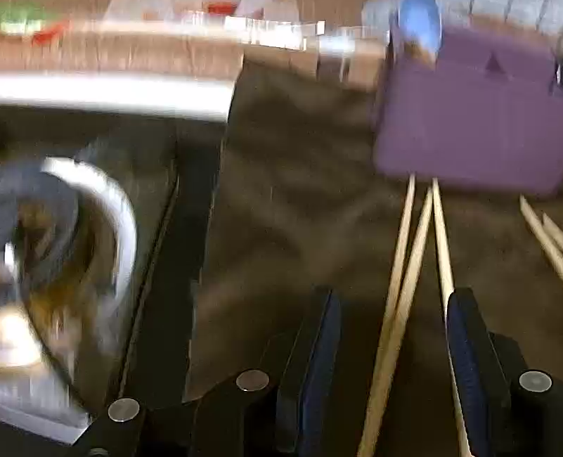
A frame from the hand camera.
Q1. Measure how far the surface at 280,131 and the surface at 445,126 are from each other.
[1] 0.131 m
[2] 0.213 m
A1. [1]

Q2. So how far away from us is the surface at 74,31 in this picture?
[1] 2.911 m
[2] 0.781 m
[3] 0.404 m
[4] 1.508 m
A2. [3]

Q3. What's the extra depth of the surface at 445,126 beyond the surface at 60,250?
[1] 0.030 m
[2] 0.075 m
[3] 0.047 m
A3. [2]

